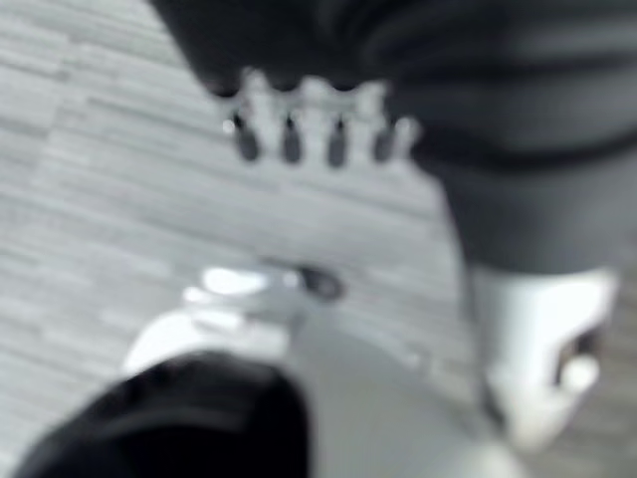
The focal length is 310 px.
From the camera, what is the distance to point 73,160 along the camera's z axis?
0.559m

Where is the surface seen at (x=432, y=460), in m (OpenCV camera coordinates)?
(0.058, 0.110, 0.168)

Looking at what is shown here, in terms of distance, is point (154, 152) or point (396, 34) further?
point (154, 152)

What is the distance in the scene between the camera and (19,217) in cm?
57.2

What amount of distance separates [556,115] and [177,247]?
2.045 feet

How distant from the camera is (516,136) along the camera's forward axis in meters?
0.108

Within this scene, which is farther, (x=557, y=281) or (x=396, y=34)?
(x=557, y=281)

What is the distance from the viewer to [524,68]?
0.304ft

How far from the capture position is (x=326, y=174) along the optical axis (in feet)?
1.940

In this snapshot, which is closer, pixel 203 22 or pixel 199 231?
pixel 203 22

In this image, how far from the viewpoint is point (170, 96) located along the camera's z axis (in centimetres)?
55.2

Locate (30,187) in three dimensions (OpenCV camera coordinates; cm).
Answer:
(-53.8, -12.6, 56.4)

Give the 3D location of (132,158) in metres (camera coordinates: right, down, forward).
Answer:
(-0.349, -0.178, 0.564)

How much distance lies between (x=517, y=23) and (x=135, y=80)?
646 mm

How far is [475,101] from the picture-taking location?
105mm

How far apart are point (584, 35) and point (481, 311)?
0.459ft

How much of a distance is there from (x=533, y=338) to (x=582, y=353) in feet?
0.209

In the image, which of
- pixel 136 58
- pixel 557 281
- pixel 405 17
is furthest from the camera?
pixel 136 58

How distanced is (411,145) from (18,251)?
0.765m

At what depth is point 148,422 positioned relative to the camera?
0.490 feet

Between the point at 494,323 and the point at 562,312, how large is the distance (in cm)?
3.4

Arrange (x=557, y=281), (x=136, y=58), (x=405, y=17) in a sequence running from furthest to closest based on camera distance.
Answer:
(x=136, y=58), (x=557, y=281), (x=405, y=17)

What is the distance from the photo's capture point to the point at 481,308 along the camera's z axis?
0.183 m
